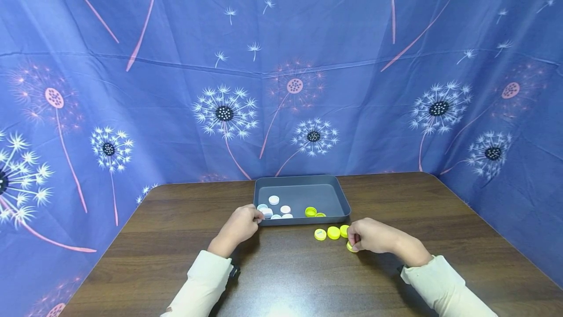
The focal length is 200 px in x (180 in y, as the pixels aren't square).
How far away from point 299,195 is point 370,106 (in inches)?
14.23

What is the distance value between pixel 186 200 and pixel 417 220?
69.5 cm

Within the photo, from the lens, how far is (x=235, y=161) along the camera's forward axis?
2.234 ft

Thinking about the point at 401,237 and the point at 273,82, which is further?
the point at 273,82

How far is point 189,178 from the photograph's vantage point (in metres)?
0.732

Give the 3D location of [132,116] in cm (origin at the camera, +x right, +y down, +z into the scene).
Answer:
(-40.3, -13.1, 57.1)

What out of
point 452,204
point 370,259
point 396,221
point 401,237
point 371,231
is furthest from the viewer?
point 452,204

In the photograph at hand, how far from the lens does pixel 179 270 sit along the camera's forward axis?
0.474 metres

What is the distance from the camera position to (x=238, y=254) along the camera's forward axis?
0.503m

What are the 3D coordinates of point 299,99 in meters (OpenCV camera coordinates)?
(0.065, -0.180, 0.564)

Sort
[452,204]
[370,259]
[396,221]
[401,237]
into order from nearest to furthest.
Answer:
[401,237] → [370,259] → [396,221] → [452,204]

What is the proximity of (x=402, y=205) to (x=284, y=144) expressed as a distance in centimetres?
41.4

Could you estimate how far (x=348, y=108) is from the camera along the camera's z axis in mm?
574

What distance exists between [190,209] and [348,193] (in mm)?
501

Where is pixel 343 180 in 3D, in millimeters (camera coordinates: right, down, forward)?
(238, 85, 725)

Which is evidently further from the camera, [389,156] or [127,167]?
[389,156]

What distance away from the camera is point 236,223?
45.3 centimetres

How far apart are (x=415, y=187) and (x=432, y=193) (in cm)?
4.8

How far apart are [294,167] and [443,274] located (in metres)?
0.476

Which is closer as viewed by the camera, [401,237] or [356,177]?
[401,237]

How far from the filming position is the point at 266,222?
56.9 cm

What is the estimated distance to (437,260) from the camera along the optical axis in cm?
34.8

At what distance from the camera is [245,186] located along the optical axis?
2.376ft
